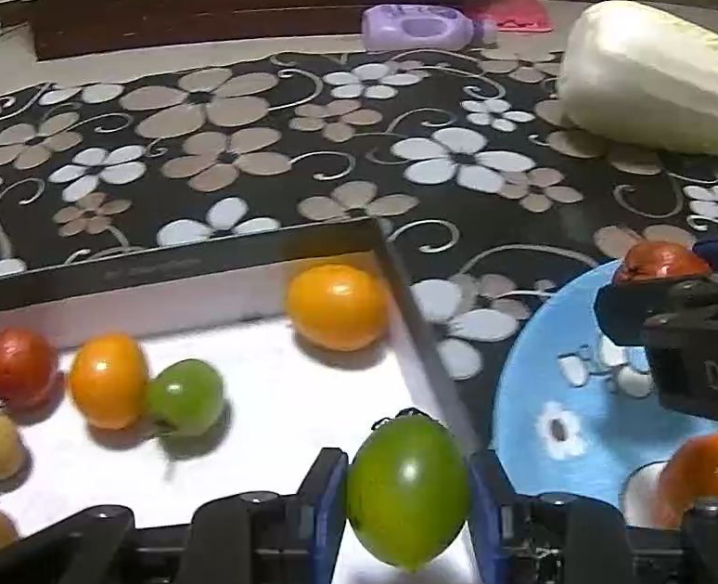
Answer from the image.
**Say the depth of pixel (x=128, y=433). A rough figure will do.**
0.24 m.

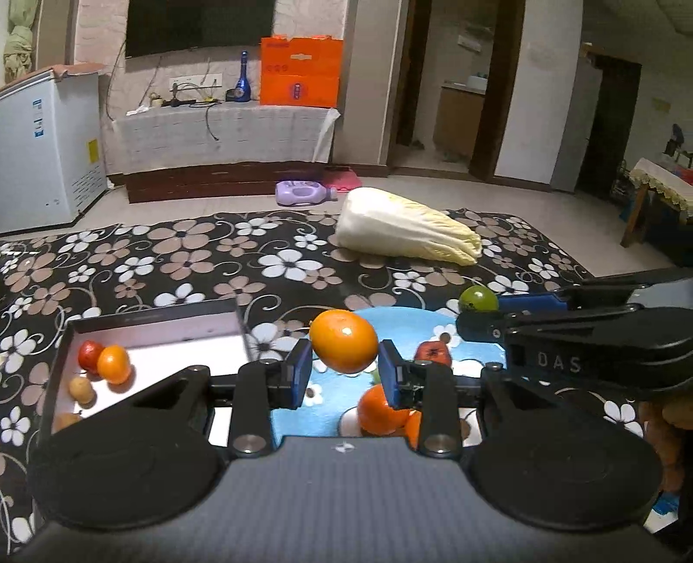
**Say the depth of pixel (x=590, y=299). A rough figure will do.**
0.15 m.

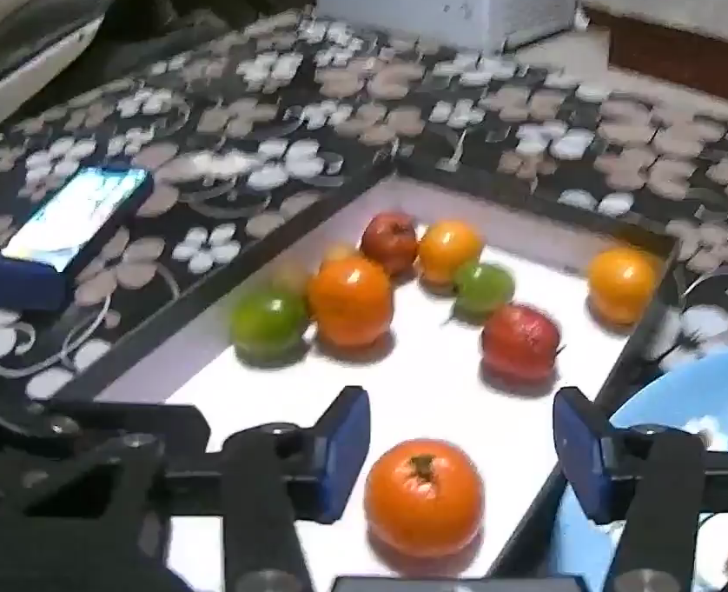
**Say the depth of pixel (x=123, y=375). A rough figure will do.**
0.27 m.

